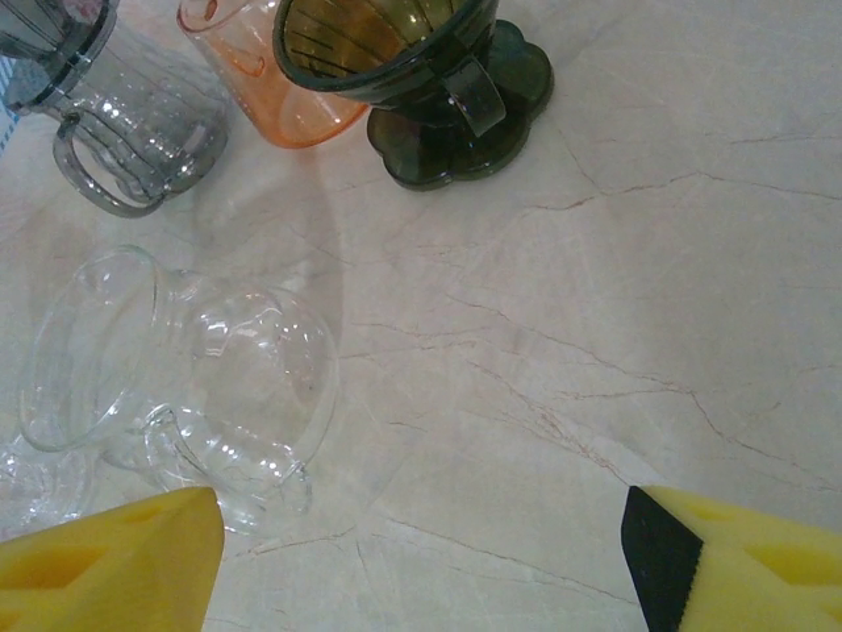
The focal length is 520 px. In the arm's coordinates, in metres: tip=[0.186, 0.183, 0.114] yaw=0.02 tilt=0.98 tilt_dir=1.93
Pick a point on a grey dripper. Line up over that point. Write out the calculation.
Grey dripper: pixel (45, 32)
Where the gripper would land: (559, 534)
Error right in the picture ≈ -0.212 m
Error up in the picture ≈ 0.247 m
Picture right, in the arm's axes = (cos(yaw), sin(yaw)) = (cos(0.02), sin(0.02)) = (1.000, 0.020)
Picture up, in the arm's axes = (-sin(yaw), cos(yaw)) = (-0.020, 1.000)
Move = error right · picture right + error up · picture up = -0.212 · (1.000, 0.020) + 0.247 · (-0.020, 1.000) = (-0.217, 0.243) m
Goal = tip + move = (0.186, 0.183) + (-0.217, 0.243) = (-0.031, 0.426) m
Distance to move = √((-0.217)² + 0.243²) = 0.326 m
Lined up before moving (within 0.02 m)? 0.326 ≥ 0.02, so no
